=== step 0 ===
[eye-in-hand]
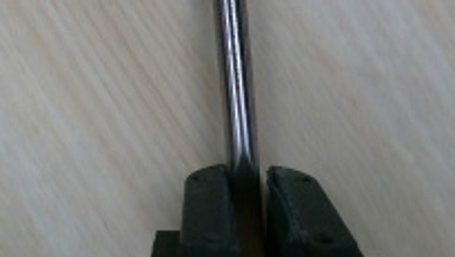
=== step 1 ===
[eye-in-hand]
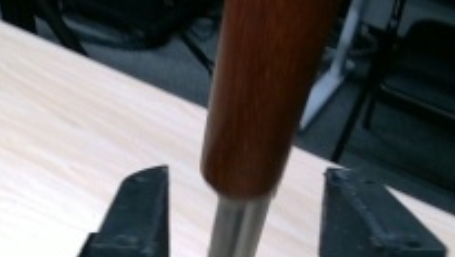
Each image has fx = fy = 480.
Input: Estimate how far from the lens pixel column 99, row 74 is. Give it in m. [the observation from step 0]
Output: 0.113
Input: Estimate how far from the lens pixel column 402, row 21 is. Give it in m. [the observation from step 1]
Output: 1.311
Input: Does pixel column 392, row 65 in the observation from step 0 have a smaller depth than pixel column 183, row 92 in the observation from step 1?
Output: Yes.
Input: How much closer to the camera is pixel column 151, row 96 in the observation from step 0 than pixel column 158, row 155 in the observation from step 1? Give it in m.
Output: 0.403
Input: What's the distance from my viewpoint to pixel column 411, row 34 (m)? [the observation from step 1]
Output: 1.218
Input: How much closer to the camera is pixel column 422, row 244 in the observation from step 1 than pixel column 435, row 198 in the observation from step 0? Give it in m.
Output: 0.042
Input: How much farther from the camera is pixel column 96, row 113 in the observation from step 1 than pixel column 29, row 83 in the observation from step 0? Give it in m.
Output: 0.447
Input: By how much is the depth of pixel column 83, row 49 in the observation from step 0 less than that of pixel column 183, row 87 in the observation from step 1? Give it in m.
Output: 1.586
